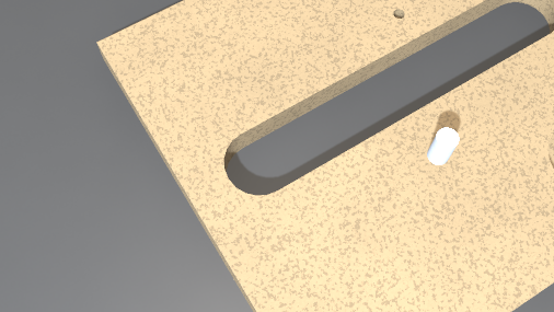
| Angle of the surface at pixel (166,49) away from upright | 90° |
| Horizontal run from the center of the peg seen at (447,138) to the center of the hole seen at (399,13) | 2.2 inches |
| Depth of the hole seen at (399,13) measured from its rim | 0.2 inches |
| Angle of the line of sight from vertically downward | 22° |
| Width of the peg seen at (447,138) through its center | 0.3 inches |
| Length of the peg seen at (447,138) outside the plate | 0.6 inches |
